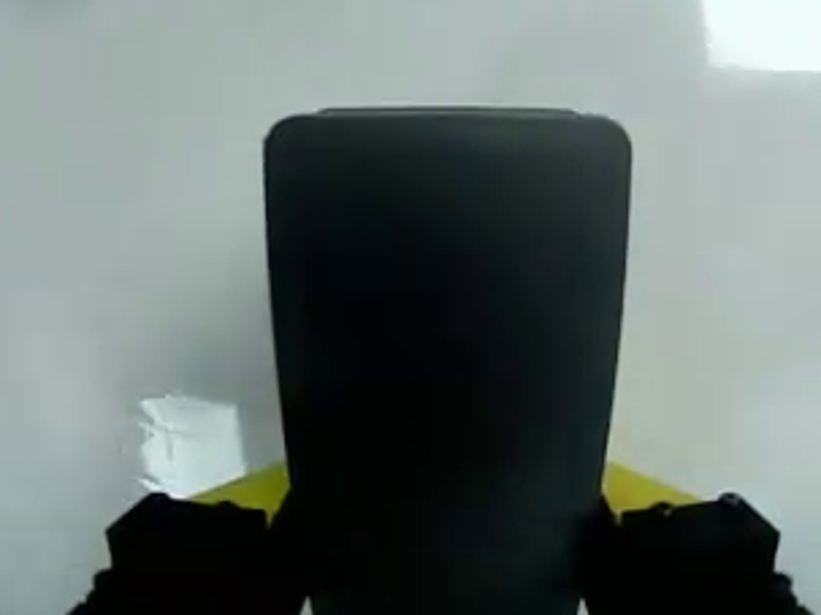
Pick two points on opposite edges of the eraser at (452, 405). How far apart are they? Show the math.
Physical span ~ 4.9 cm
Edges: (283, 405), (611, 405)
Apparent span = 611 - 283 = 328 px
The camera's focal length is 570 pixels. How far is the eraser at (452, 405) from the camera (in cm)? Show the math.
Distance from the camera = focal length * physical span / apparent span = 570 * 4.9 / 328 = 8.5 cm
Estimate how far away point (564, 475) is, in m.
0.08
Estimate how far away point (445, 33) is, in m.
0.13
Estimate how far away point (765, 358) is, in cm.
12.2
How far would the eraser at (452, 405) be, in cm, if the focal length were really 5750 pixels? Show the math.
Distance from the camera = focal length * physical span / apparent span = 5750 * 4.9 / 328 = 85.9 cm
